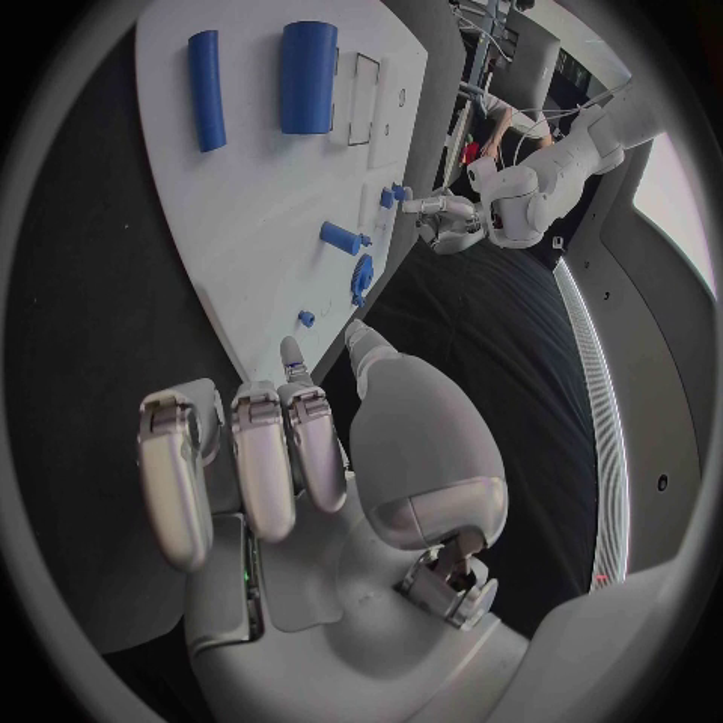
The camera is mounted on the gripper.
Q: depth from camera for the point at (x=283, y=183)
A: The depth is 12.6 centimetres.
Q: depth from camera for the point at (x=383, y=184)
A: The depth is 26.3 centimetres.
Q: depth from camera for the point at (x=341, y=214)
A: The depth is 20.5 centimetres.
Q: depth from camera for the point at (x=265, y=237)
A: The depth is 12.7 centimetres.
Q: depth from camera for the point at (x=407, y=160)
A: The depth is 32.6 centimetres.
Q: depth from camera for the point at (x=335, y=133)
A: The depth is 13.7 centimetres.
